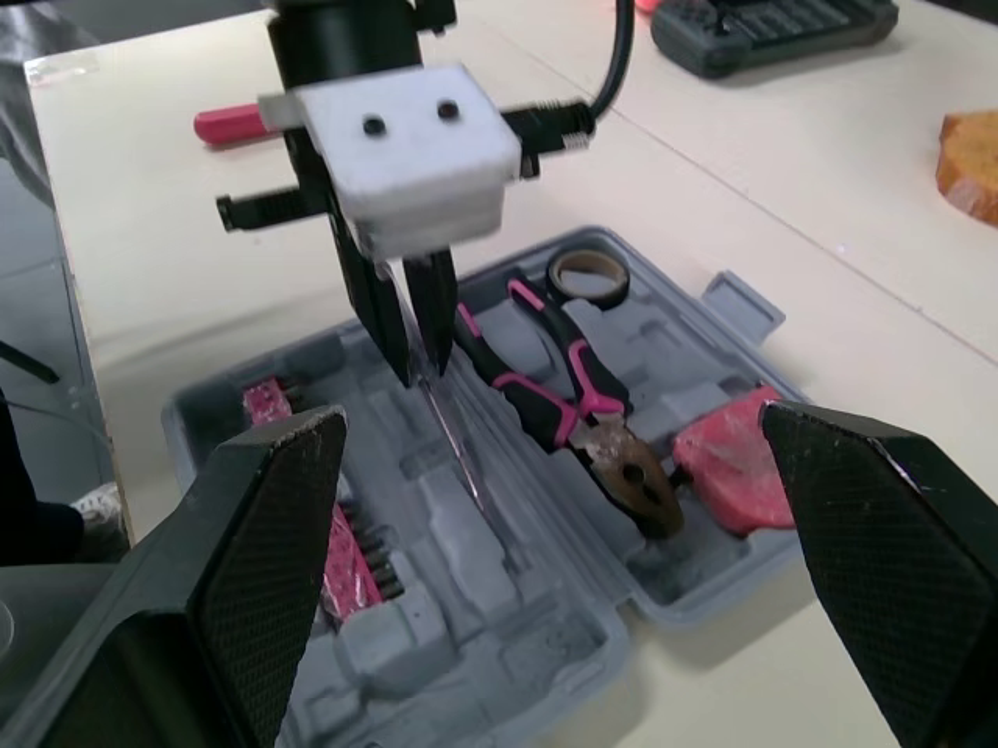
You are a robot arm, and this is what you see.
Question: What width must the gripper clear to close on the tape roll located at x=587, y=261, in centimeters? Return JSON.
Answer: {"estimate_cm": 4.5}

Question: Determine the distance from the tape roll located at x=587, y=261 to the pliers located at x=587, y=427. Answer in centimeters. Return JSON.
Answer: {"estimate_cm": 11.8}

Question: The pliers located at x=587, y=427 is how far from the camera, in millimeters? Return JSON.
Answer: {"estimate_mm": 264}

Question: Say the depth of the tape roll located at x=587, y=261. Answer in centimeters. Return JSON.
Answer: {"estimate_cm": 34.3}

